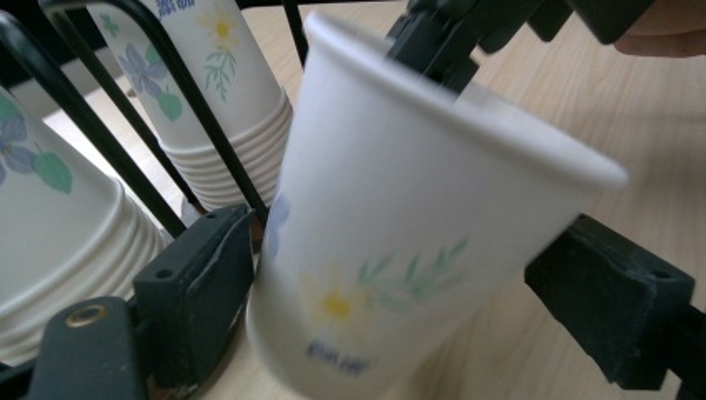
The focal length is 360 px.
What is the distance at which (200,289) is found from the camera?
6.4cm

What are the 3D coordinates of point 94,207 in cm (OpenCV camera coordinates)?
(-9.1, 0.3, 12.5)

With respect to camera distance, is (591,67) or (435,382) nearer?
(435,382)

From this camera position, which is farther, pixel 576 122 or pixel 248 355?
pixel 576 122

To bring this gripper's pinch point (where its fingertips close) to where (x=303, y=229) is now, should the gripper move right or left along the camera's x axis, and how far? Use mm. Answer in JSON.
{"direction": "left", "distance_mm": 19}

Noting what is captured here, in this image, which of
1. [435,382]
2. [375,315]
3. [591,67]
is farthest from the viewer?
[591,67]

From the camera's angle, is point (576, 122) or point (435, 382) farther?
point (576, 122)

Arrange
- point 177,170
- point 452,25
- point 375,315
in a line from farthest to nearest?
point 177,170
point 452,25
point 375,315

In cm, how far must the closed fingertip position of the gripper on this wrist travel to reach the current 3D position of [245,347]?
9.2

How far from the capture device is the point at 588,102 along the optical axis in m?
0.231

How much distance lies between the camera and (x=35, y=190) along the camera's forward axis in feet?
0.357

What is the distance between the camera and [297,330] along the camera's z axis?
0.082m

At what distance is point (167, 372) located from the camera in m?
0.062

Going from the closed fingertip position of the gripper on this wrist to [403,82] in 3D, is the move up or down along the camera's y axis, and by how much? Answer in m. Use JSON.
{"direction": "up", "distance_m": 0.023}

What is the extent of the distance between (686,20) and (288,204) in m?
0.139

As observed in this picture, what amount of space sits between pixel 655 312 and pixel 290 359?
7.3 centimetres

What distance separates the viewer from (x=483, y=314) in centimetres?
14.7

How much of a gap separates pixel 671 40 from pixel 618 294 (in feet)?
0.370

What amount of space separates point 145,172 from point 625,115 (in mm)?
334

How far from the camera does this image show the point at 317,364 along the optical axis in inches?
3.24

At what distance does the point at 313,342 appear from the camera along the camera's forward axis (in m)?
0.080

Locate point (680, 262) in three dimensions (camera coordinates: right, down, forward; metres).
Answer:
(0.133, 0.025, 0.146)

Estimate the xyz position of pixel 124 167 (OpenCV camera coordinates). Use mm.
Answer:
(-78, -11, 122)

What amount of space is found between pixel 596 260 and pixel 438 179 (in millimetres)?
42

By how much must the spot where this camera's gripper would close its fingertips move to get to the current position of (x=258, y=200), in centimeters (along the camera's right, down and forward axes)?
(-5.7, -0.7, 6.7)

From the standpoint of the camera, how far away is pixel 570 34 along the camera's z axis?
11.85 inches

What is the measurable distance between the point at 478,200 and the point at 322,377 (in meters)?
0.058
